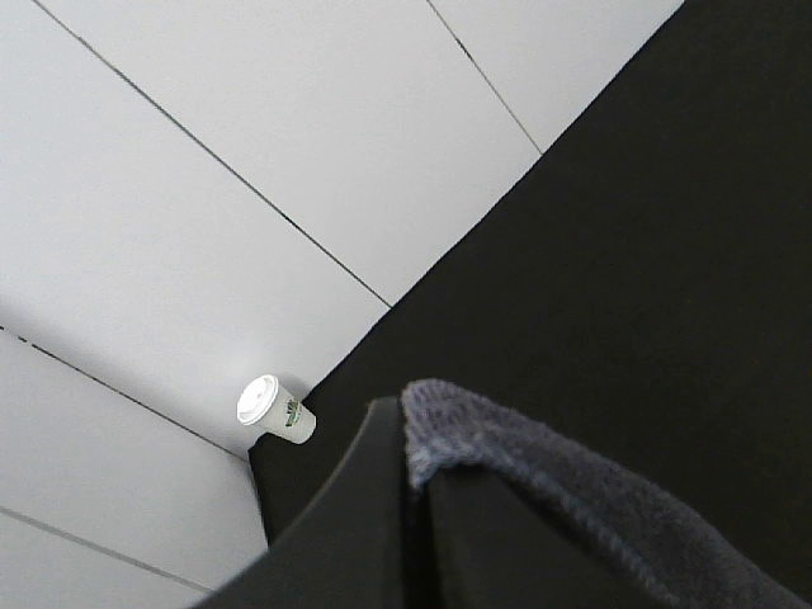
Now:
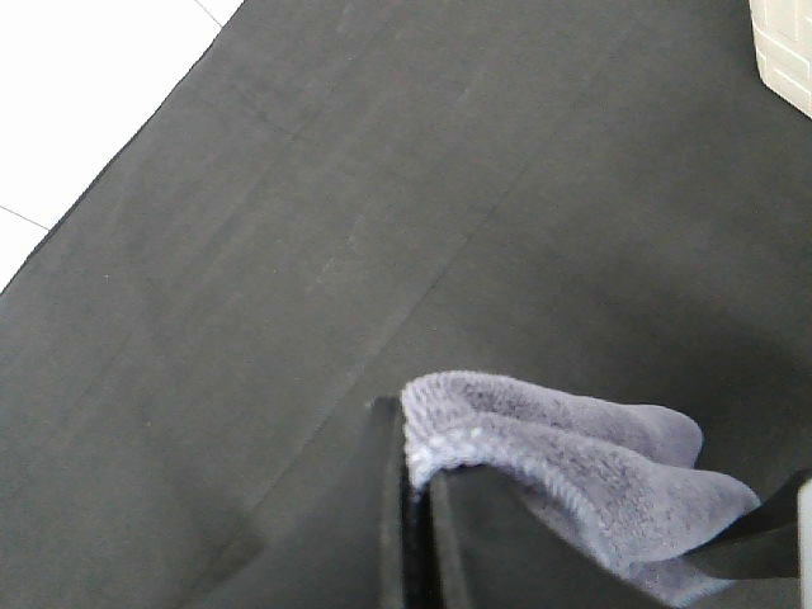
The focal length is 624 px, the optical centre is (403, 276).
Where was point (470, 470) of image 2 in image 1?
on the gripper
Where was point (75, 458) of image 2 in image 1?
hidden
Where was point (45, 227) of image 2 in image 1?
[391, 302]
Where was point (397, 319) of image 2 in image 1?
[742, 385]
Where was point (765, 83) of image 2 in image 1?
out of view
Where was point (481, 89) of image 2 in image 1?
out of view
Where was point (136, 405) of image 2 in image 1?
hidden
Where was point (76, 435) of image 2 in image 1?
hidden
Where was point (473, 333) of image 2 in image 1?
out of view
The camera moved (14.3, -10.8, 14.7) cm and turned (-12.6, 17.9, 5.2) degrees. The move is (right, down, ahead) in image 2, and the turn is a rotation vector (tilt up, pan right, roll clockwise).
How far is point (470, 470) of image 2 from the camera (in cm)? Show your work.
Match in image 1: it moves with the camera, so can't triangulate
Estimated depth ≈ 8.9 cm
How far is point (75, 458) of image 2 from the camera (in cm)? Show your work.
Match in image 1: hidden, so can't triangulate
Estimated depth ≈ 75.0 cm
